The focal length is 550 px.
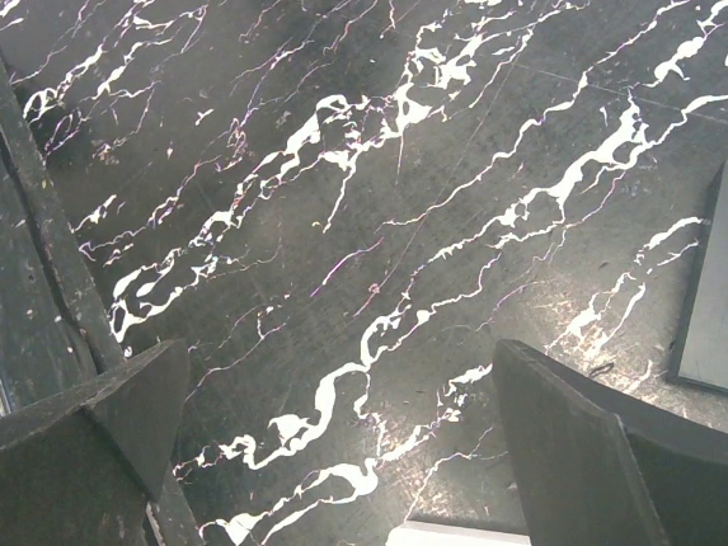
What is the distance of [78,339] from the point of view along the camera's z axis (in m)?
0.38

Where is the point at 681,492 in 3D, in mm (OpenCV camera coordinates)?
(37, 25, 64)

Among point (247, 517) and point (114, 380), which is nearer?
point (114, 380)

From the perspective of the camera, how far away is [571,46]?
30.7 cm

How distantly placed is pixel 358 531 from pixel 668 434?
238 millimetres

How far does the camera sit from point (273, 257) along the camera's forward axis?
0.34m

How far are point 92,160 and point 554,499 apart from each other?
41.0cm

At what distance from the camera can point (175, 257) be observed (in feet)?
1.19

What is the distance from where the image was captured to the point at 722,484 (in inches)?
2.23

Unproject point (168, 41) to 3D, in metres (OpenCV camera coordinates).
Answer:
(-0.149, -0.176, 0.414)

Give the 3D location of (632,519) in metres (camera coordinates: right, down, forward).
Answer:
(0.036, 0.033, 0.073)

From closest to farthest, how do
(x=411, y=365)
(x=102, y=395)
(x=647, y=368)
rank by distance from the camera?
(x=102, y=395), (x=647, y=368), (x=411, y=365)

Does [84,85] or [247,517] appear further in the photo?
[84,85]

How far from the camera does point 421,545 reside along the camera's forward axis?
0.25 m

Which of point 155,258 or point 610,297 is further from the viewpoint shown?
point 155,258

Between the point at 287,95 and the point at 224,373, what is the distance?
0.18 meters

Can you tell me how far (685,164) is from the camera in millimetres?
273

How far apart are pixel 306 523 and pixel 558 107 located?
0.26 m

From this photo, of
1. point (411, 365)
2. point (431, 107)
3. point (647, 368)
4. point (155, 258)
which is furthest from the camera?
point (155, 258)

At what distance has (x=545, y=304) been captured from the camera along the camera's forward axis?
27.8 centimetres

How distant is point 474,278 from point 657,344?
91 millimetres

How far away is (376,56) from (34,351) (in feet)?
1.03

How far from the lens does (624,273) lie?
27.0 cm
